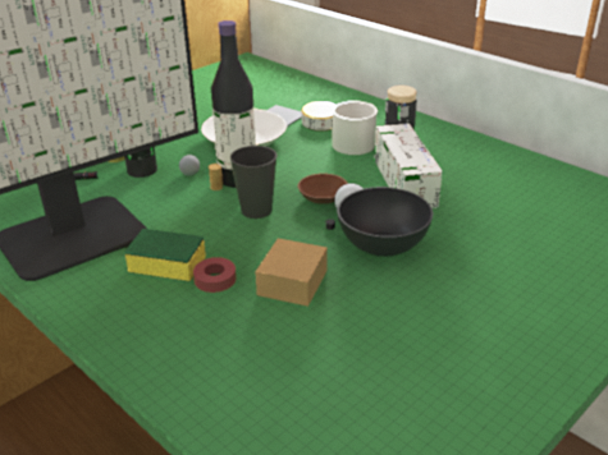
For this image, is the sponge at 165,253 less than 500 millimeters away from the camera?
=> no
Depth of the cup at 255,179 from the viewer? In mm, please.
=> 1179 millimeters
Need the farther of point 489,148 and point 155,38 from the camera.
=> point 489,148
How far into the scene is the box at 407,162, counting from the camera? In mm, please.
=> 1243 millimeters
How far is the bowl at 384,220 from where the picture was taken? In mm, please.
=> 1197 millimeters
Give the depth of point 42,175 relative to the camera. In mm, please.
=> 1105 millimeters
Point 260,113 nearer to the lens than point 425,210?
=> no
